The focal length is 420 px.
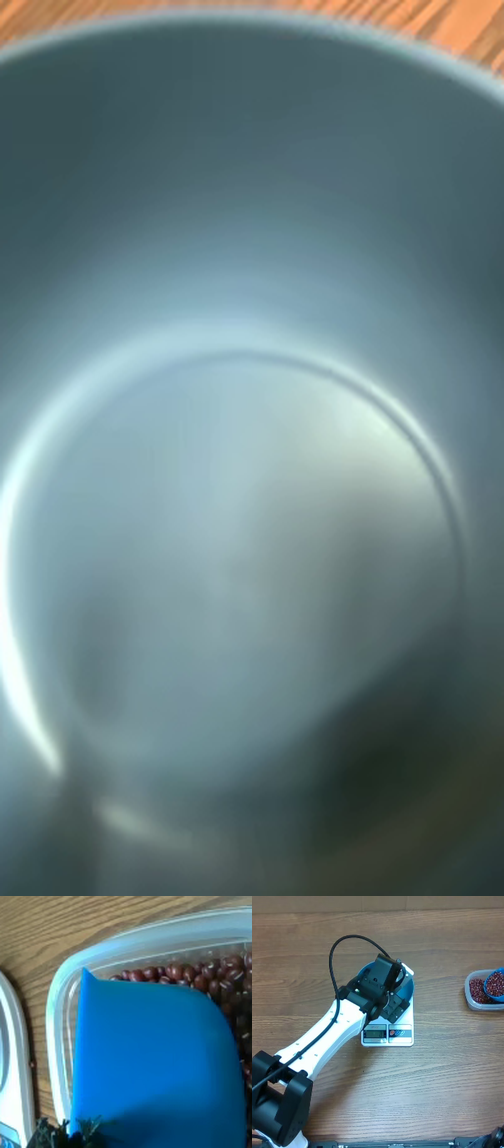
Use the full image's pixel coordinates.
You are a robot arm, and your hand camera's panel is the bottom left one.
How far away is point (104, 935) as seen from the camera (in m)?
0.29

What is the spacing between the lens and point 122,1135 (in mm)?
106

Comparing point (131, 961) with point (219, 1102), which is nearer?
point (219, 1102)

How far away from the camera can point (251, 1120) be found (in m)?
0.18

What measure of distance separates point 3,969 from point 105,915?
0.577 feet

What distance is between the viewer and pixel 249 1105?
0.18 meters

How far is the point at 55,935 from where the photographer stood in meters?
0.34

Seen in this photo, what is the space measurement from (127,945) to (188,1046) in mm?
67

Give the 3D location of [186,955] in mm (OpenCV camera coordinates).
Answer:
(25, -28, 178)

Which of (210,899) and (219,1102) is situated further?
(210,899)

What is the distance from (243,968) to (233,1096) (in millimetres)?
66

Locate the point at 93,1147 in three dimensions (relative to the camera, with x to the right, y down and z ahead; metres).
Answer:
(-0.006, 0.024, 0.080)

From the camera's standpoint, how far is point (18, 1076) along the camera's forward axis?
0.38 metres

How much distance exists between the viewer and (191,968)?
0.611ft

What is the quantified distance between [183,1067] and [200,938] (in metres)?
0.05

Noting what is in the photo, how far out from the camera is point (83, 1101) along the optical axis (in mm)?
106

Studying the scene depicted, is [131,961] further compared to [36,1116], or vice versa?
[36,1116]

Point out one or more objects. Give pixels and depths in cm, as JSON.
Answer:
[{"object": "scoop", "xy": [160, 1092], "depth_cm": 11.4}]
